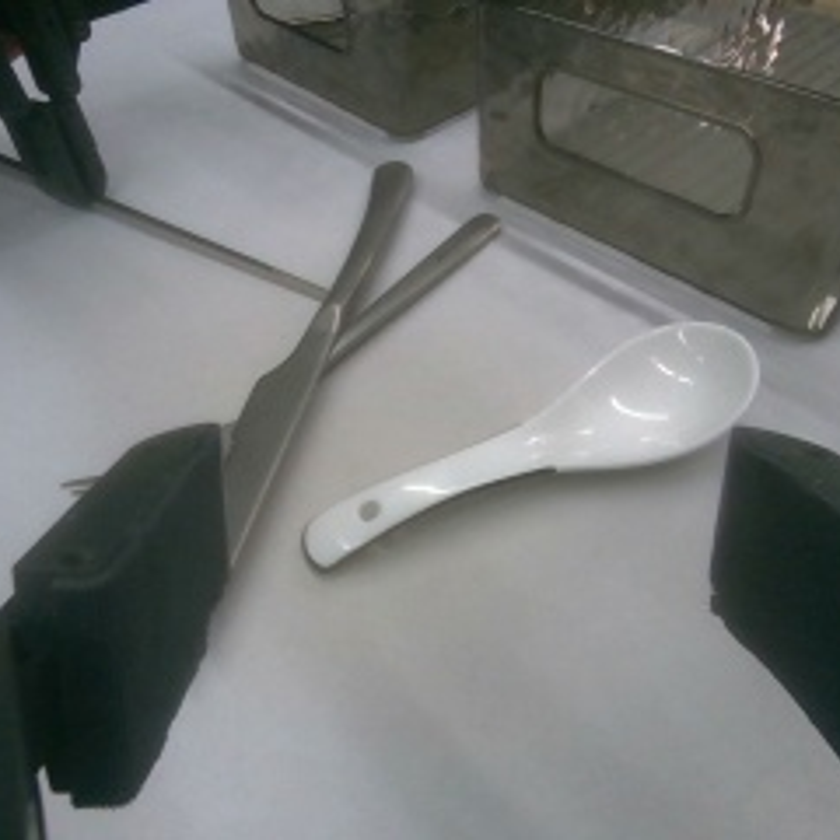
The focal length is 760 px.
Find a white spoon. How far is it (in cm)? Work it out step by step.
Location: (656, 400)
Edge pixels: (341, 501), (756, 363)
Apparent size = √((756 − 341)² + (501 − 363)²) = 437 px
Real size ≈ 12.3 cm
Depth = focal length × real size / apparent size = 760 × 12.3 / 437 = 21.4 cm
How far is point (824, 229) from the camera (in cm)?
21.9
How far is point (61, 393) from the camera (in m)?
0.26
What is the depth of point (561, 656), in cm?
18.3
